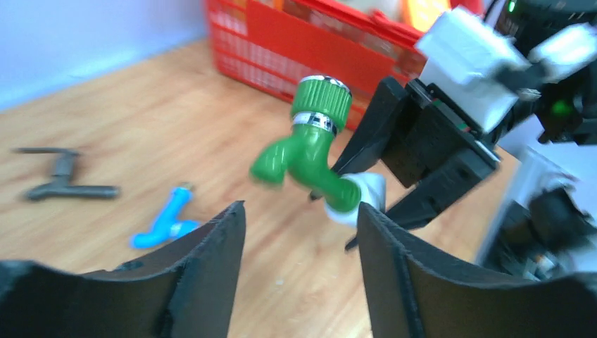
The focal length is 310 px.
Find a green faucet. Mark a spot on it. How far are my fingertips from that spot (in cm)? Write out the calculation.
Where the fingertips would meet: pixel (301, 207), depth ≈ 14.9 cm
Green faucet: pixel (295, 155), depth ≈ 18.1 cm
Ahead = object depth - fingertip depth = 18.1 - 14.9 = 3.2 cm
Right of the fingertips ≈ -0.4 cm
Down from the fingertips ≈ -2.7 cm
Distance = sqrt(ahead^2 + right^2 + down^2) = sqrt(3.2^2 + (-0.4)^2 + (-2.7)^2) = 4.2 cm
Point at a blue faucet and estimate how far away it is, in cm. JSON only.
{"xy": [168, 228], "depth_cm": 40.1}
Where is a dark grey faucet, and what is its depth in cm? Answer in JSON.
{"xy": [58, 188], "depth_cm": 40.2}
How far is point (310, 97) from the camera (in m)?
0.19
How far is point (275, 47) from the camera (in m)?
0.52
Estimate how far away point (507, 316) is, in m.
0.04
